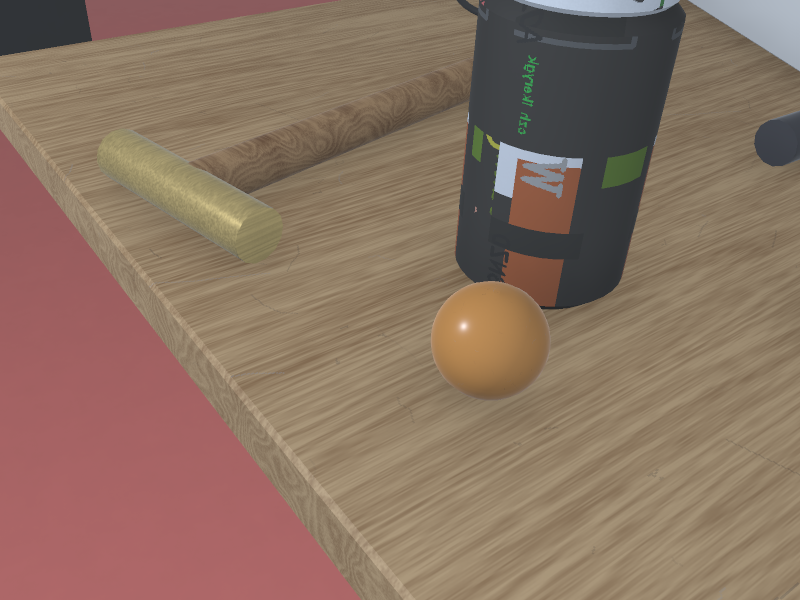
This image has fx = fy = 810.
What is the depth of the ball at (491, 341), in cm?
27.9
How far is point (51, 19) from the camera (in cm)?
267.2
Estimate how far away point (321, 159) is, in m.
0.43
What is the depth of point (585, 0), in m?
0.27
